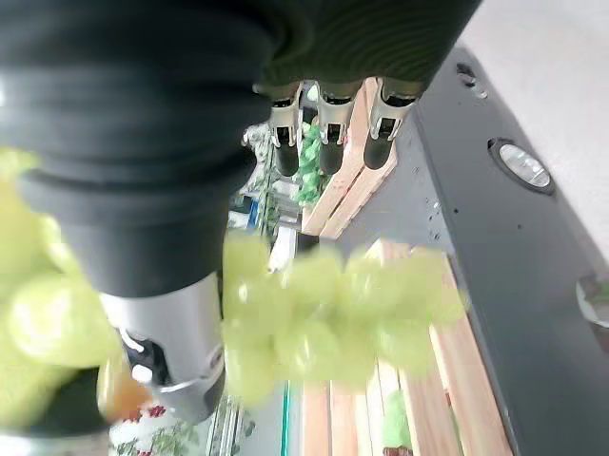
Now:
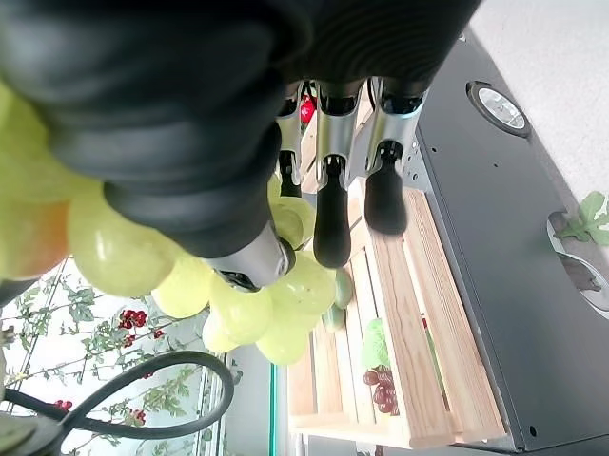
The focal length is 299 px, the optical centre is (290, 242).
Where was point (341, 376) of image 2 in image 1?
[358, 442]
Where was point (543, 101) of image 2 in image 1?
[567, 158]
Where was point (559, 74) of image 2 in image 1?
[583, 133]
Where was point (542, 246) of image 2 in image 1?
[573, 314]
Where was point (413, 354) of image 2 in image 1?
[436, 438]
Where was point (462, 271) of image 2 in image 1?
[488, 343]
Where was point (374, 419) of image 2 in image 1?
out of view
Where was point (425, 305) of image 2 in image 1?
[449, 380]
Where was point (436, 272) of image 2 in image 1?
[460, 342]
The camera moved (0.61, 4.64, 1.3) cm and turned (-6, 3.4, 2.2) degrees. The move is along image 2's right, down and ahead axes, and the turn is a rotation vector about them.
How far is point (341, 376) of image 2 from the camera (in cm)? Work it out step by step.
In image 1: (358, 442)
Lens distortion: small
Corrected for the turn = (358, 442) rotated by (6, -3.4, -2.2) degrees = (343, 395)
Shift in y = 395 - 376 = 19 px
Pixels from centre = 395 - 242 = 153 px
Depth = (focal length * move down - pixels from centre * move ahead) / shift = (299 * 4.64 - 153 * 1.3) / 19 = (1387.36 - 198.9) / 19 = 1188.46 / 19 = 62.6 cm
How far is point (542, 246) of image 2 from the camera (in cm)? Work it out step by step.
In image 1: (573, 314)
Lens distortion: small
Corrected for the turn = (573, 314) rotated by (6, -3.4, -2.2) degrees = (539, 269)
Shift in y = 269 - 246 = 23 px
Pixels from centre = 269 - 242 = 27 px
Depth = (focal length * move down - pixels from centre * move ahead) / shift = (299 * 4.64 - 27 * 1.3) / 23 = (1387.36 - 35.1) / 23 = 1352.26 / 23 = 58.8 cm
